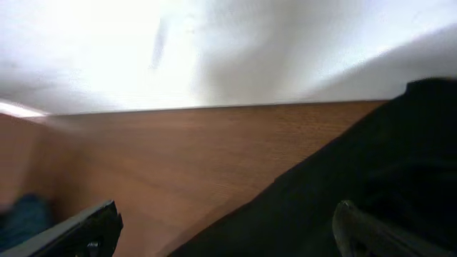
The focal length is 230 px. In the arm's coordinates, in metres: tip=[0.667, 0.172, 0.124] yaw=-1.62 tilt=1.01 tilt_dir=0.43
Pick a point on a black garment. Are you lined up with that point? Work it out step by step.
Black garment: at (384, 167)
Going straight down, the gripper lands at: (312, 222)
Gap right in the picture ≈ 0.056 m
Gap up in the picture ≈ 0.035 m
Picture right, in the arm's axes = (cos(yaw), sin(yaw)) = (cos(-1.62), sin(-1.62)) = (-0.049, -0.999)
Picture up, in the arm's axes = (-sin(yaw), cos(yaw)) = (0.999, -0.049)
Move = gap right × picture right + gap up × picture up = 0.056 × (-0.049, -0.999) + 0.035 × (0.999, -0.049) = (0.032, -0.058) m
Goal = tip + move = (0.667, 0.172) + (0.032, -0.058) = (0.699, 0.114) m
Length of the move = √(0.032² + (-0.058)²) = 0.066 m
Lined up (within 0.02 m)? 0.066 ≥ 0.02, so no
